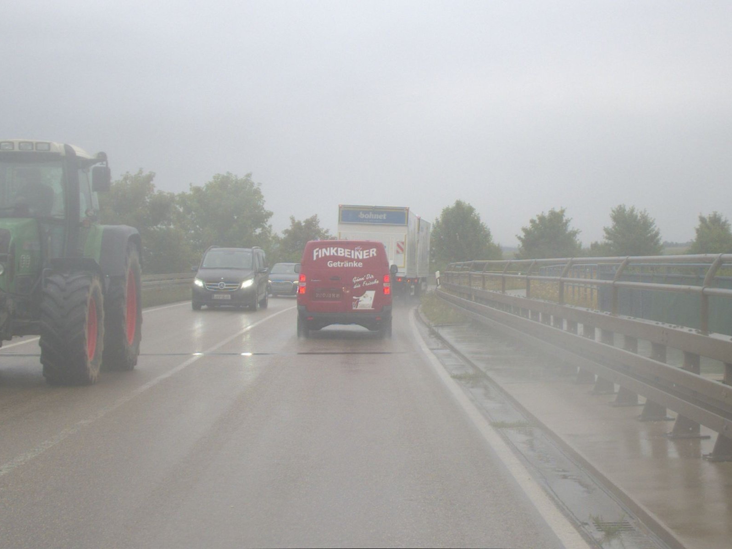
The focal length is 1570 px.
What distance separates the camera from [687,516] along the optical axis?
850 cm

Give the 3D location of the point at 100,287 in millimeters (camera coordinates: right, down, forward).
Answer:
(-3165, 152, 18736)

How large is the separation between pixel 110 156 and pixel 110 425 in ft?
26.8

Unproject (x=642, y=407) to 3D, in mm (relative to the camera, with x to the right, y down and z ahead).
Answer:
(2511, 1207, 14260)

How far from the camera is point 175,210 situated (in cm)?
6835

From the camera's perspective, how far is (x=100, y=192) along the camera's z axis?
2041 centimetres

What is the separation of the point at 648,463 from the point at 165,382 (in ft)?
28.9

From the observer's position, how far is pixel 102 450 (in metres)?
11.7

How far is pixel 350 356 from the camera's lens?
2933cm

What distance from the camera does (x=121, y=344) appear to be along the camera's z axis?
19490 mm

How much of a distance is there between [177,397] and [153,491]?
645 cm

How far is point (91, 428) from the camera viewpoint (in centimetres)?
1324

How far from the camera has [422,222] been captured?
55.6 metres

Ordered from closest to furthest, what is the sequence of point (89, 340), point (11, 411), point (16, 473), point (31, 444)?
1. point (16, 473)
2. point (31, 444)
3. point (11, 411)
4. point (89, 340)

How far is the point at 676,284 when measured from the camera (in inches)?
1034

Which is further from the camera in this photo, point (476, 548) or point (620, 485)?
point (620, 485)

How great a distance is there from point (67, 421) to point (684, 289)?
45.8 ft

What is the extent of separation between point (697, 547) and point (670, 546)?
35 cm

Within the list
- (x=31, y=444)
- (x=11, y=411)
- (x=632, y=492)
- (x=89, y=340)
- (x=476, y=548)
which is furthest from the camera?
(x=89, y=340)

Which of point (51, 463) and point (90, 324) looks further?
point (90, 324)

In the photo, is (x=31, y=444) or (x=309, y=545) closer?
(x=309, y=545)

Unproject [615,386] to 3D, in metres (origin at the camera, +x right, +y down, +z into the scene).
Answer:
(2.52, 1.13, 15.85)

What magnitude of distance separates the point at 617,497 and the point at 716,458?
133cm
